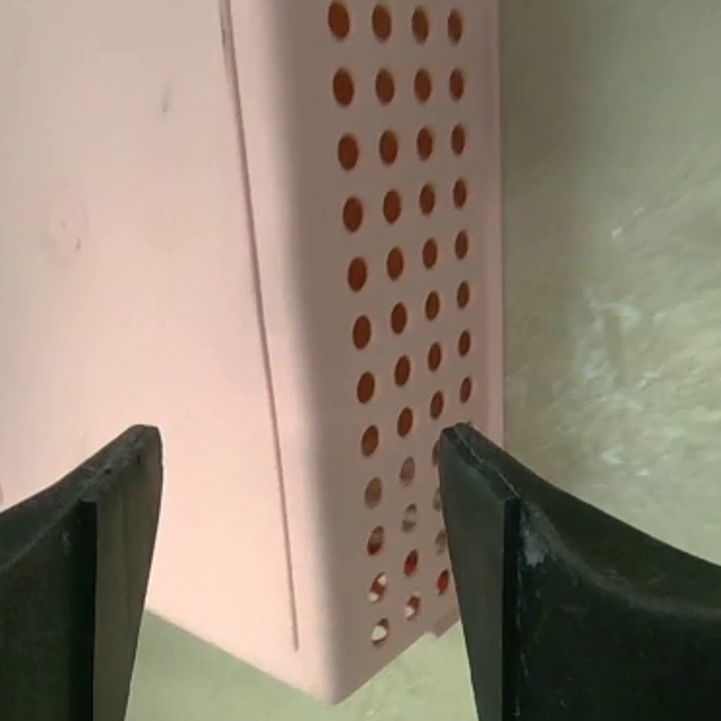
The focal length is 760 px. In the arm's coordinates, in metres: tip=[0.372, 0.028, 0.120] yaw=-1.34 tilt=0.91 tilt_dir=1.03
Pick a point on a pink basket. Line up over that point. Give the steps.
Pink basket: at (204, 99)
Going straight down, the gripper lands at: (550, 329)
Offset right in the image ≈ -0.048 m
Offset up in the image ≈ 0.064 m
Image right, in the arm's axes = (cos(yaw), sin(yaw)) = (cos(-1.34), sin(-1.34)) = (0.229, -0.973)
Image up, in the arm's axes = (-sin(yaw), cos(yaw)) = (0.973, 0.229)
Move = offset right * image right + offset up * image up = -0.048 * (0.229, -0.973) + 0.064 * (0.973, 0.229) = (0.051, 0.061) m
New position = tip + move = (0.372, 0.028) + (0.051, 0.061) = (0.423, 0.089) m
Distance to move = sqrt(0.051^2 + 0.061^2) = 0.080 m
Already lined up (within 0.02 m)? 0.080 >= 0.02, so no
